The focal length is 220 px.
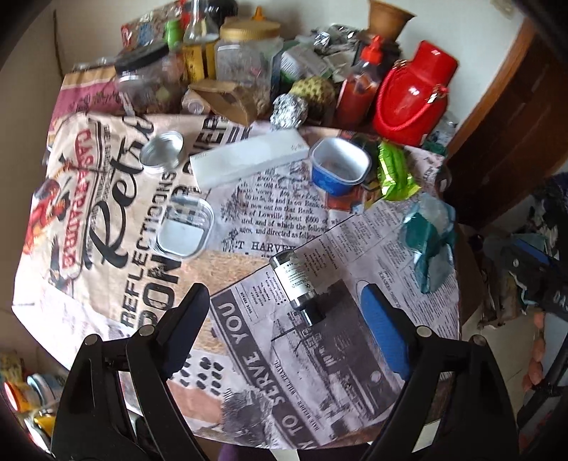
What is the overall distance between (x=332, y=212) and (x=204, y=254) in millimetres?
156

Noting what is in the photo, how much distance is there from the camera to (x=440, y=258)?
22.3 cm

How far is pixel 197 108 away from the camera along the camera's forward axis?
0.295 m

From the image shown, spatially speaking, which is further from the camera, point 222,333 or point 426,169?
point 426,169

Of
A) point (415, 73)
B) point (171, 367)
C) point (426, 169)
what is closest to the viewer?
point (171, 367)

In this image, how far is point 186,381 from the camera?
165mm

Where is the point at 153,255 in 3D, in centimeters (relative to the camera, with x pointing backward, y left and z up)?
(-21.6, 14.9, -3.1)

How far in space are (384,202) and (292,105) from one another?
18.5 centimetres

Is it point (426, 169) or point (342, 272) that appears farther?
point (426, 169)

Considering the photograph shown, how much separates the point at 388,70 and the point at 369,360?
1.305 feet

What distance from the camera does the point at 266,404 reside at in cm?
16.4

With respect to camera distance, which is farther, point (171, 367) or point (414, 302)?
point (414, 302)

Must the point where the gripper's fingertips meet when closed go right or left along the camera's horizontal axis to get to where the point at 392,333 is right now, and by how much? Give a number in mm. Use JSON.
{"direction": "right", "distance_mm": 43}

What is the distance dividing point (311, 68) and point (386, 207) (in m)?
0.291

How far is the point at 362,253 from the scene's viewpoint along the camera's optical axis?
0.241 meters

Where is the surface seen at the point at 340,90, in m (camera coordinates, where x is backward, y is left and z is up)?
(-0.311, -0.096, 0.236)

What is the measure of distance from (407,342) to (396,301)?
0.184m

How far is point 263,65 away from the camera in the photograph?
0.826ft

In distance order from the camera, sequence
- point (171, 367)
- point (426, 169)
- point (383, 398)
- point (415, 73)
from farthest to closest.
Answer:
point (426, 169) → point (415, 73) → point (383, 398) → point (171, 367)

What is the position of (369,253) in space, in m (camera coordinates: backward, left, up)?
(-0.241, -0.100, -0.030)

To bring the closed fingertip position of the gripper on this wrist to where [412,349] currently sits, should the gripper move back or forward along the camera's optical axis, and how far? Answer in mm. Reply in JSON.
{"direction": "back", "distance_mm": 71}

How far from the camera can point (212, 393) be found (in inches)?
6.42

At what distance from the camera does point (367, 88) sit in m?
0.272

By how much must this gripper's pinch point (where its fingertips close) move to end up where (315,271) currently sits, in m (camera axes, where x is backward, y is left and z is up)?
(-0.097, -0.033, -0.011)

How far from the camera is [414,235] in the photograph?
0.700 feet

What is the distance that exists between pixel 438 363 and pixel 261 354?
175mm

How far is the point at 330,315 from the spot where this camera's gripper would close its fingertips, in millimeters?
107
